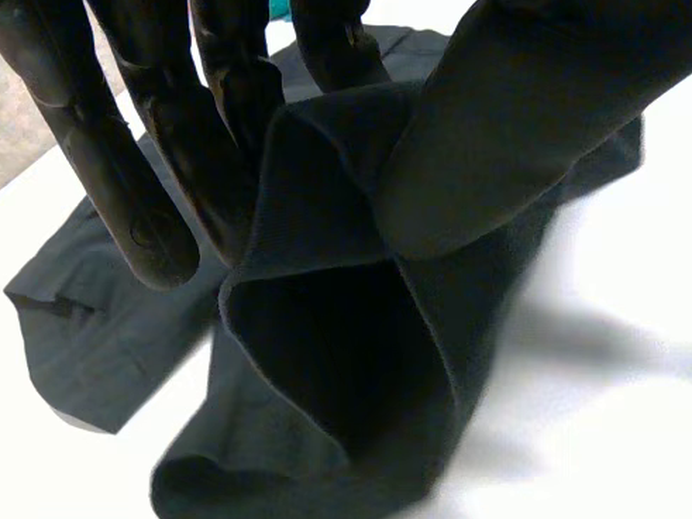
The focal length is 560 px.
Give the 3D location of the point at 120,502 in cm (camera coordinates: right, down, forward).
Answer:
(-11.7, 12.6, 27.3)

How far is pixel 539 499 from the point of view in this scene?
0.207 m

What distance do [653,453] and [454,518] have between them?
0.251ft

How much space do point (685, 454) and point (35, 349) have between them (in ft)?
1.321

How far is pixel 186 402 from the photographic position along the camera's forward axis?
1.012 ft

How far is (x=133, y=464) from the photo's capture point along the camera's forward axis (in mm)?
289

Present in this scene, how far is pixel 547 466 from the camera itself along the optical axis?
215 millimetres

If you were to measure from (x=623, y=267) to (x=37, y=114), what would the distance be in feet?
2.722

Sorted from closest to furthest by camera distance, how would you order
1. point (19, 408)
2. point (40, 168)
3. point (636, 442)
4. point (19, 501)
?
point (636, 442)
point (19, 501)
point (19, 408)
point (40, 168)

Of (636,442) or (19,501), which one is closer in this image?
(636,442)

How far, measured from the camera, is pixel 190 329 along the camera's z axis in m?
0.349

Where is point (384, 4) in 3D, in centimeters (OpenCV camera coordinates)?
(4.4, -29.8, 66.1)

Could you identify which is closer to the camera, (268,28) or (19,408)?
(19,408)

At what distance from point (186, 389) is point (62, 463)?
8.4 centimetres

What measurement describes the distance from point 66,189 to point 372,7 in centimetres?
42.4

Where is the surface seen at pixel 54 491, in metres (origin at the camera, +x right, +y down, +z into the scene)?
(-0.164, 0.130, 0.294)

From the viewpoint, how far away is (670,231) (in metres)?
0.277

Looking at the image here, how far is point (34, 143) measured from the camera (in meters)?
0.806

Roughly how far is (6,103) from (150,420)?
2.211 ft

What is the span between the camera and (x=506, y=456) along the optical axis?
226mm

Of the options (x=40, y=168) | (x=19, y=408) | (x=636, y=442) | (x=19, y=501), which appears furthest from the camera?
(x=40, y=168)

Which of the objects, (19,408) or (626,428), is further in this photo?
(19,408)

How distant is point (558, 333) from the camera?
0.848 ft
